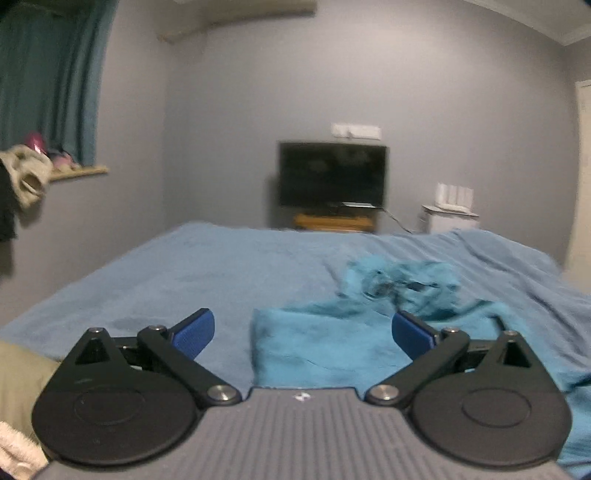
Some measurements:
| point (227, 65) vs the cluttered sill nearer | the cluttered sill |
| 3D distance between point (487, 193) and point (312, 139) | 4.8 ft |
| dist point (379, 143) to point (109, 190) | 6.4 ft |
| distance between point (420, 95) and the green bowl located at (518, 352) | no green bowl in this image |
